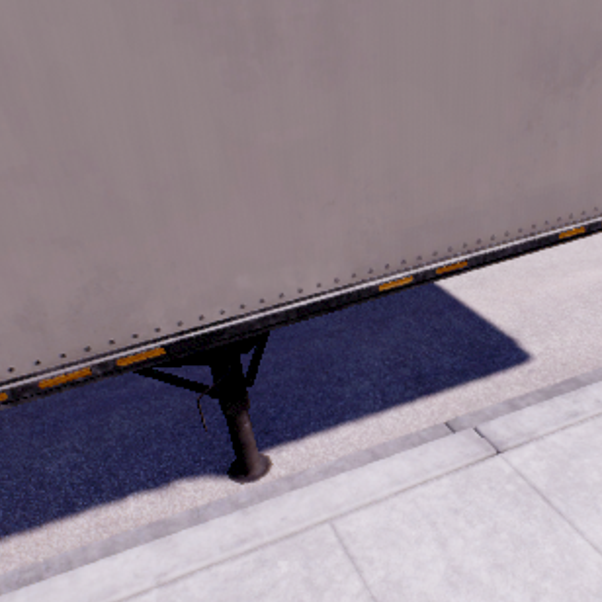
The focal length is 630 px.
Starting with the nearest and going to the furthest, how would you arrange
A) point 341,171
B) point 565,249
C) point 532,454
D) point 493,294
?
point 341,171
point 532,454
point 493,294
point 565,249

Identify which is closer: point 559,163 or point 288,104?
point 288,104

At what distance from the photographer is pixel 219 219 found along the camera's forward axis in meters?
3.60

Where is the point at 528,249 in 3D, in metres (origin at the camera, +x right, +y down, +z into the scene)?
(1.69, -0.38, 4.39)

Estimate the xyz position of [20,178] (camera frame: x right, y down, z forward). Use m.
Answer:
(-1.25, -0.56, 3.22)

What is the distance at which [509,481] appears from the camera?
3840 millimetres

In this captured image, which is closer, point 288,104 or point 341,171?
point 288,104

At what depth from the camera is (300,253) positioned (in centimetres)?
383

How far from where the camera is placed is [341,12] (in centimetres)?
336

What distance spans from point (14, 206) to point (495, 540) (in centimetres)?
303

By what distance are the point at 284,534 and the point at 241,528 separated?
26 cm

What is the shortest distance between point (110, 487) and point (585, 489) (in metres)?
3.24

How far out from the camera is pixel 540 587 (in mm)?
3113

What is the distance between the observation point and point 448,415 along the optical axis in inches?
196

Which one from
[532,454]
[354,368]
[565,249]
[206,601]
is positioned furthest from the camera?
[565,249]

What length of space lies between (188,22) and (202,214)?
3.07 feet

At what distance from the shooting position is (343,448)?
15.6ft

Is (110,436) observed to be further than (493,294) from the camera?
No

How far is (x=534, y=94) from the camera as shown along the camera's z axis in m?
3.93

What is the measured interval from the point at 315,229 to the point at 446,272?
3.36 ft

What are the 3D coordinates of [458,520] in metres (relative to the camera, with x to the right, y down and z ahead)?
(0.95, 1.33, 3.61)

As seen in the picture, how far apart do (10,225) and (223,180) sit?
1.01m

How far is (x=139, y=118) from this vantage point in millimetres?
3275
